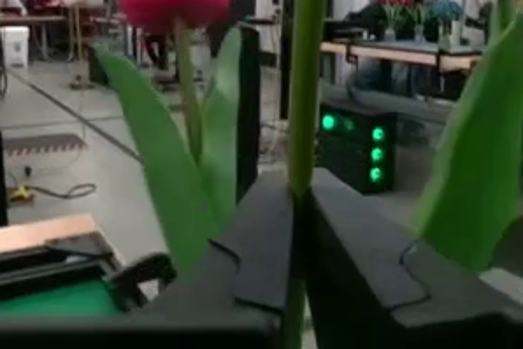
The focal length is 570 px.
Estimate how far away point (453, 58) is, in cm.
302.3
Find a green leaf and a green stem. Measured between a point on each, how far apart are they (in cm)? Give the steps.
Green leaf: at (190, 227), depth ≈ 17.1 cm
Green stem: at (193, 116), depth ≈ 18.2 cm
Gap across the image ≈ 3.3 cm
Depth gap = 18.2 − 17.1 = 1.1 cm
Straight-line distance = √(gap across the image² + depth gap²) = √(3.3² + 1.1²) = 3.5 cm
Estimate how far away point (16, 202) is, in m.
3.05
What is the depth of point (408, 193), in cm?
334.2
